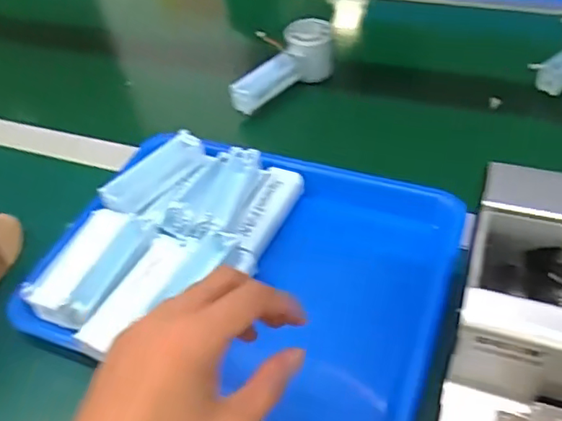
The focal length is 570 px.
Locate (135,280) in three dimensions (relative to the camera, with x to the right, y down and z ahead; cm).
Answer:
(-11.4, 5.4, 44.3)

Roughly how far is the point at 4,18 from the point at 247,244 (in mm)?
1926

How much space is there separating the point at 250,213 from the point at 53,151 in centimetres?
140.6

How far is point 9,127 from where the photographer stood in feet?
5.40

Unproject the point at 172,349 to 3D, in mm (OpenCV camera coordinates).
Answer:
(-52, 67, 271)

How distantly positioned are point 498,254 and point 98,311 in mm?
285

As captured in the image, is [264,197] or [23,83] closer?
[264,197]

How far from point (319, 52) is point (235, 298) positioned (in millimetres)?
455

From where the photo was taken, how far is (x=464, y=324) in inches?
11.38

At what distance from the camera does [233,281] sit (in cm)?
30.4

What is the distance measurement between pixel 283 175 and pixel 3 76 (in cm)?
196.3

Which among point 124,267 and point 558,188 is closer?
point 558,188

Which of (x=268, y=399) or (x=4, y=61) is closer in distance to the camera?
(x=268, y=399)

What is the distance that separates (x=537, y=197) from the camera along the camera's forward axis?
0.34m

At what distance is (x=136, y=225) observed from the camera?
479mm

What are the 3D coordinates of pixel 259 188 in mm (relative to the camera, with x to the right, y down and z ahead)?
(-20, -21, 534)

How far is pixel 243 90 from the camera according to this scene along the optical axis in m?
0.64

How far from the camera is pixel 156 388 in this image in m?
0.26

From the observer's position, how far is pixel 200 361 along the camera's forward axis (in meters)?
0.27

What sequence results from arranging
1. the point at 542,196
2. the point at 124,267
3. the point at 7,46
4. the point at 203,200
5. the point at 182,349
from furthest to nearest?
the point at 7,46 → the point at 203,200 → the point at 124,267 → the point at 542,196 → the point at 182,349

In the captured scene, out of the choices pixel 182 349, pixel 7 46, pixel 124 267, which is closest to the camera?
pixel 182 349

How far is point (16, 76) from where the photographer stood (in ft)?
7.14

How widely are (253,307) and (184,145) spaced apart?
0.904ft
